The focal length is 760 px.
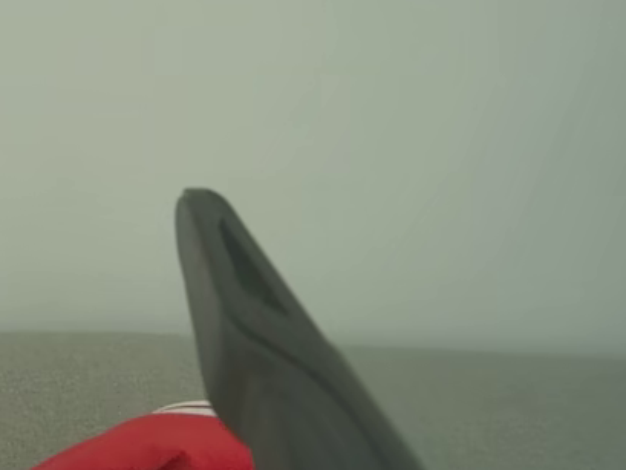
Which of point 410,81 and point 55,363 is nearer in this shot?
point 55,363

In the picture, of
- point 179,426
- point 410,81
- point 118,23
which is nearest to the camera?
point 179,426

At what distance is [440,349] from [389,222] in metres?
0.131

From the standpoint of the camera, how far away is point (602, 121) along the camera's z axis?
629 mm

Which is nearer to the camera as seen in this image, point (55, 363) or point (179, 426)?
point (179, 426)

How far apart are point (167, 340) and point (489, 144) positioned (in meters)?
0.273

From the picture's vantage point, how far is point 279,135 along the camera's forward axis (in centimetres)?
54.5

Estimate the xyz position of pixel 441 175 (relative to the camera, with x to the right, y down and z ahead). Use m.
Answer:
(0.089, -0.045, 0.605)

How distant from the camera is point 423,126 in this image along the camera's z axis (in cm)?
58.0

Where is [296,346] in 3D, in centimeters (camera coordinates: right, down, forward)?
(-0.2, 1.2, 8.5)

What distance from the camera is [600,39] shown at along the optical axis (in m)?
0.594

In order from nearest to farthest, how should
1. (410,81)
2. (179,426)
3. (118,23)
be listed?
(179,426), (118,23), (410,81)

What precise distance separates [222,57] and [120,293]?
196mm

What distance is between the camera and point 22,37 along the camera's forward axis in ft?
1.464

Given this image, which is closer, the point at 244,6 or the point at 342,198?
the point at 244,6

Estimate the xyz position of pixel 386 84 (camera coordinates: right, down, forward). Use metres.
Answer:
(0.048, -0.104, 0.554)

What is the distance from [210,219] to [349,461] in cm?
4.0

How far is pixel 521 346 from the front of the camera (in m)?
0.724

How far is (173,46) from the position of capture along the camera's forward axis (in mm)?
487

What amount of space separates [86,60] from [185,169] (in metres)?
0.108

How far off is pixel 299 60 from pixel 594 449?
0.344 m

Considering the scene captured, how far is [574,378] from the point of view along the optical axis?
700mm

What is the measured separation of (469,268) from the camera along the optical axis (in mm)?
657
